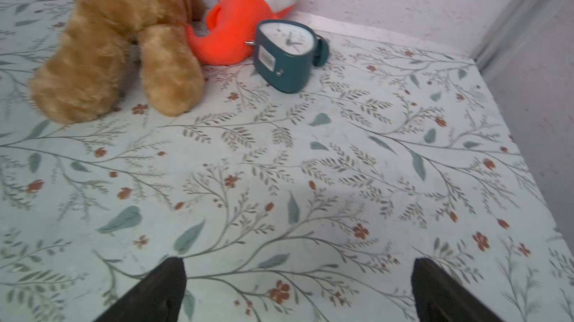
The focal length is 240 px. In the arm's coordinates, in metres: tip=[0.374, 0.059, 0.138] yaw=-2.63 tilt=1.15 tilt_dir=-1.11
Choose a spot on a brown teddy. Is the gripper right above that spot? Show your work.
Brown teddy: pixel (133, 2)
Where the gripper would land: (282, 309)
Error right in the image ≈ -0.182 m
Error up in the image ≈ 0.248 m
Image right, in the arm's axes = (cos(yaw), sin(yaw)) = (cos(-2.63), sin(-2.63)) = (-0.872, -0.490)
Image up, in the arm's axes = (-sin(yaw), cos(yaw)) = (0.490, -0.872)
Move = error right × image right + error up × image up = -0.182 × (-0.872, -0.490) + 0.248 × (0.490, -0.872) = (0.280, -0.127) m
Target = tip + move = (0.374, 0.059) + (0.280, -0.127) = (0.654, -0.068) m
Length of the move = √(0.280² + (-0.127)²) = 0.307 m
Lined up (within 0.02 m)? 0.307 ≥ 0.02, so no
